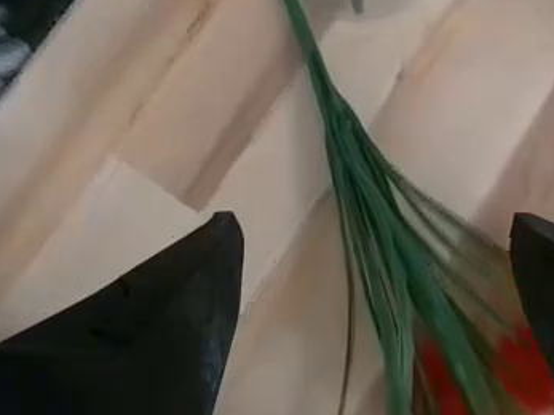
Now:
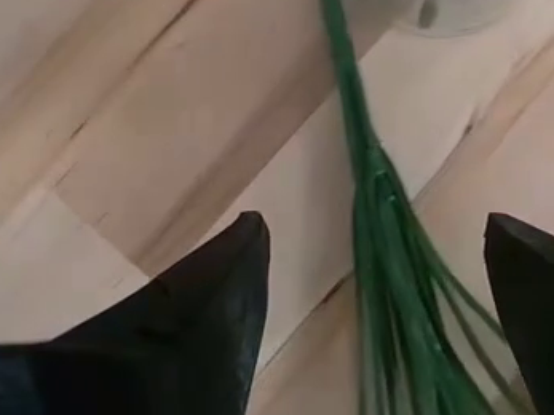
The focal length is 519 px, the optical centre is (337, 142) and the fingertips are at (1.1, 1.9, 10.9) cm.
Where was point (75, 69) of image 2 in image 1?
[126, 77]
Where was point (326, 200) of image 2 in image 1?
[306, 139]
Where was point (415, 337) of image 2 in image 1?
[383, 228]
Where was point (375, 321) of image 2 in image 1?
[353, 215]
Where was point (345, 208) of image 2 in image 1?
[320, 142]
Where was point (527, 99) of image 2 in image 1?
[437, 53]
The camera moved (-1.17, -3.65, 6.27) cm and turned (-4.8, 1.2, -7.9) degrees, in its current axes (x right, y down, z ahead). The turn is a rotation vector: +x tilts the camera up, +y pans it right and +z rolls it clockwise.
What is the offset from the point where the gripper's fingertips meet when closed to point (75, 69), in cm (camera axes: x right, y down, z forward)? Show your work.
Same point in image 1: (126, 77)
Lens distortion: small
Corrected for the turn = (126, 77) rotated by (4.8, -1.2, 7.9) degrees = (124, 2)
Parallax in y = 2 - 69 = -67 px
Pixels from centre = 2 - 142 = -140 px
Depth = (focal length * move down - pixels from centre * move ahead) / parallax = (519 * (-3.65) - (-140) * 6.27) / (-67) = (-1894.35 - (-877.8)) / (-67) = -1016.55 / (-67) = 15.2 cm
Right of the camera = (x - centre x) * depth / focal length = (75 - 337) * 15.2 / 519 = -7.7 cm
Down from the camera = (y - centre y) * depth / focal length = (69 - 142) * 15.2 / 519 = -2.1 cm
From the fingertips = (right, down, depth) - fingertips = (-7.7, -2.1, 15.2) - (1.1, 1.9, 10.9) = (-8.8, -4.0, 4.3) cm
Would closing now pinch that exact spot? no
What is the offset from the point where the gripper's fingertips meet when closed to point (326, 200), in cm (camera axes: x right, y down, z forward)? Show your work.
Same point in image 1: (306, 139)
Lens distortion: small
Corrected for the turn = (306, 139) rotated by (4.8, -1.2, 7.9) degrees = (299, 90)
Parallax in y = 90 - 200 = -110 px
Pixels from centre = 90 - 142 = -52 px
Depth = (focal length * move down - pixels from centre * move ahead) / parallax = (519 * (-3.65) - (-52) * 6.27) / (-110) = (-1894.35 - (-326.04)) / (-110) = -1568.31 / (-110) = 14.3 cm
Right of the camera = (x - centre x) * depth / focal length = (326 - 337) * 14.3 / 519 = -0.3 cm
Down from the camera = (y - centre y) * depth / focal length = (200 - 142) * 14.3 / 519 = 1.6 cm
From the fingertips = (right, down, depth) - fingertips = (-0.3, 1.6, 14.3) - (1.1, 1.9, 10.9) = (-1.4, -0.3, 3.4) cm
Would closing now pinch that exact spot? no
